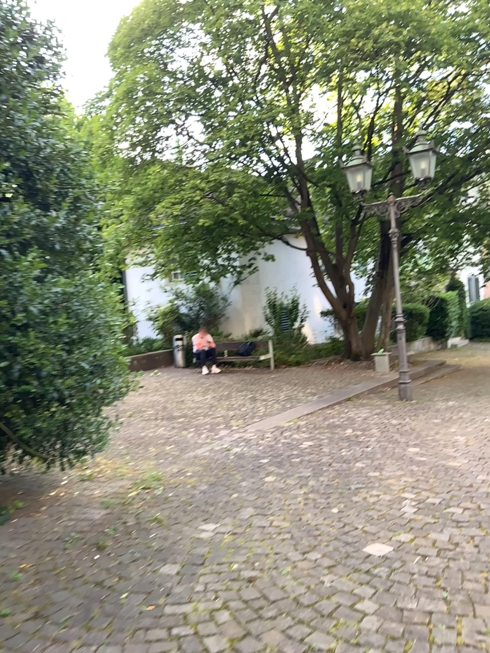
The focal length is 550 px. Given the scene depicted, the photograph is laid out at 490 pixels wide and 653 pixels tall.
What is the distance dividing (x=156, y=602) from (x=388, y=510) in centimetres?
167

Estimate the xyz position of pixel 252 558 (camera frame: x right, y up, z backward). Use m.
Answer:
(0.05, -1.28, -2.92)

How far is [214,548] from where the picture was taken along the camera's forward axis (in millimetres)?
3086

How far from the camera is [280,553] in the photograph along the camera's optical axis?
9.74 feet

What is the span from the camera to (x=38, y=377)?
136 inches

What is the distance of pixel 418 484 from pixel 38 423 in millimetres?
2684

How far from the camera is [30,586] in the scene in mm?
2738

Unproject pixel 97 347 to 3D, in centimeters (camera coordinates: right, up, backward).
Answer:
(-98, -18, -365)

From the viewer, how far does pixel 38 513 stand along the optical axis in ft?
12.4

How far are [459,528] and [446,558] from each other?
17.1 inches

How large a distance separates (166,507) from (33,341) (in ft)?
4.94

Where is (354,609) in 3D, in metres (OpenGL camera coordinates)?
(0.48, -1.25, -2.36)

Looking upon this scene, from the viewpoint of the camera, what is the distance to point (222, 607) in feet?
7.99

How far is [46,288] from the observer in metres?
3.22

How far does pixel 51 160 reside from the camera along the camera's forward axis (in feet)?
11.1

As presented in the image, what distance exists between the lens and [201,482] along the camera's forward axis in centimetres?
443
